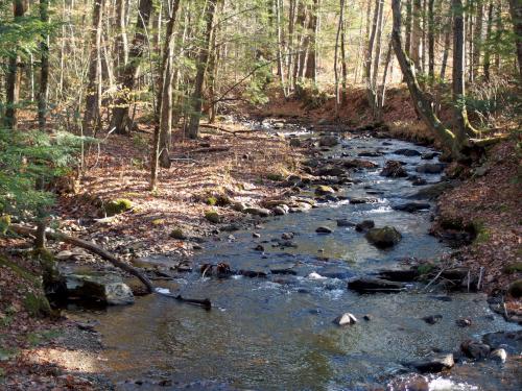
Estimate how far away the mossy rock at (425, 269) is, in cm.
1085.2
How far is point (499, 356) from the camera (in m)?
7.508
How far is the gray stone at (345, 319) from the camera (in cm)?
883.6
